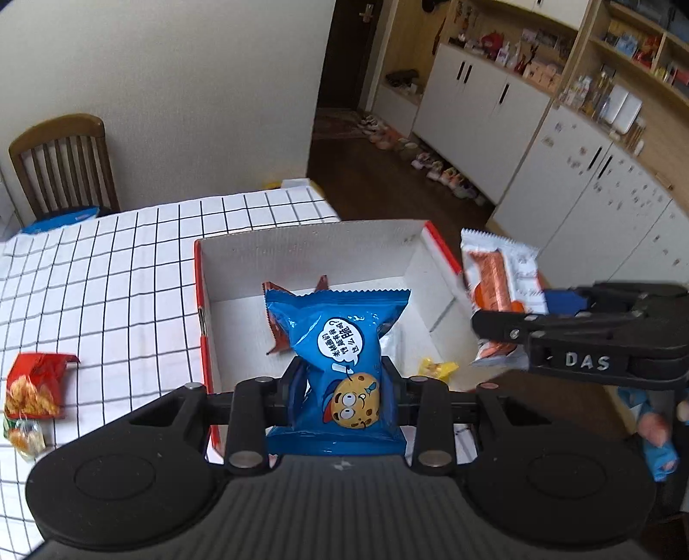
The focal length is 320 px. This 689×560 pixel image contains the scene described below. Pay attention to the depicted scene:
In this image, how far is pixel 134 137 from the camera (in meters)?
0.871

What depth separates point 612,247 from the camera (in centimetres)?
116.2

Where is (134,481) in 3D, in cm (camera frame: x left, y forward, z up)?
(4.1, 4.5, -3.8)

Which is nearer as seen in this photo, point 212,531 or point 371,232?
point 212,531

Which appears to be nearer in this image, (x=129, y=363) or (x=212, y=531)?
(x=212, y=531)

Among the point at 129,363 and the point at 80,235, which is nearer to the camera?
the point at 129,363

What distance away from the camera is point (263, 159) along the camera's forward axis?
1.211m

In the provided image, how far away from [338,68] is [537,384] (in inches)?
111.59

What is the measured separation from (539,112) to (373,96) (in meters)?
1.716

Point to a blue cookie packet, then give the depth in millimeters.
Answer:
(344, 365), 124 millimeters

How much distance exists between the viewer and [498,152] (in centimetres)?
167.9

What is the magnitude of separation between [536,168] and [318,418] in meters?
1.882

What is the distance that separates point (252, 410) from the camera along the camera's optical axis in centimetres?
8.1

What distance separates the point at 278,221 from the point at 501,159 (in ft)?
5.683

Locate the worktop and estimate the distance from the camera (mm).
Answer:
(108, 279), 372 mm

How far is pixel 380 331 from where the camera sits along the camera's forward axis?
13.7cm

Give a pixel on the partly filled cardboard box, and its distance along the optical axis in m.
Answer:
[309, 250], 0.373 m

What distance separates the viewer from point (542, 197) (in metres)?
1.492

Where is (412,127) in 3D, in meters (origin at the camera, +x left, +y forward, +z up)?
(-0.577, 2.320, 1.277)

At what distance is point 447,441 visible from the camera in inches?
2.54
